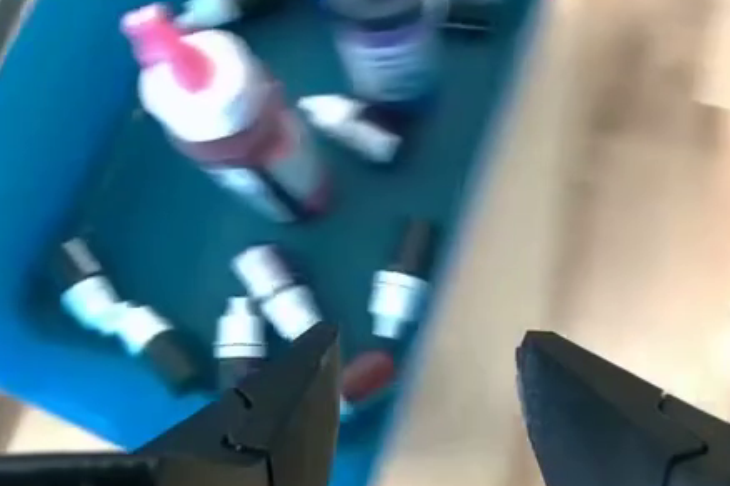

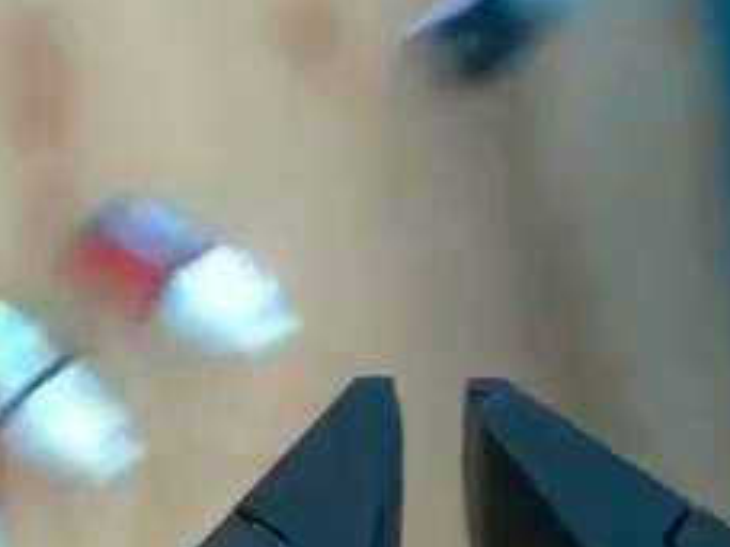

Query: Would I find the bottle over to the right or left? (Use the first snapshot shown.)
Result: left
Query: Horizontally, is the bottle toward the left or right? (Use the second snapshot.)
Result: left
